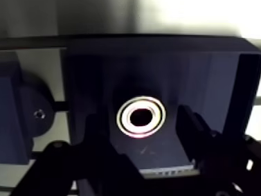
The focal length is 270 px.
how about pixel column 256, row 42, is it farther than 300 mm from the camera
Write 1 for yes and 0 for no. 0
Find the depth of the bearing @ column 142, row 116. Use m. That's 0.186 m.
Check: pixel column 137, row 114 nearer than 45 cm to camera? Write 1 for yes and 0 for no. 1
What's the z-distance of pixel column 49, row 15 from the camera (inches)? 6.1 in or so.
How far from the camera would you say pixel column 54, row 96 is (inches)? Looks like 7.3 in.
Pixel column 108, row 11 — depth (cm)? Estimated at 16.0 cm.
